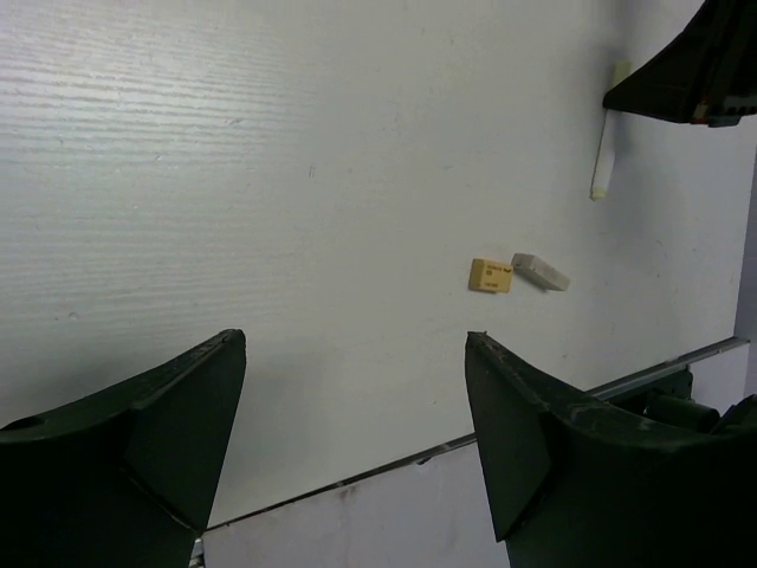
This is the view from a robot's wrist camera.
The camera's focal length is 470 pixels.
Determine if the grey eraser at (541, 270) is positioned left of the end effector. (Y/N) N
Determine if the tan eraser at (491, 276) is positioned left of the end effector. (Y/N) N
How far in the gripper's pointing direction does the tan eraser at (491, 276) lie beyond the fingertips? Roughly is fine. The tan eraser at (491, 276) is 15 centimetres ahead.
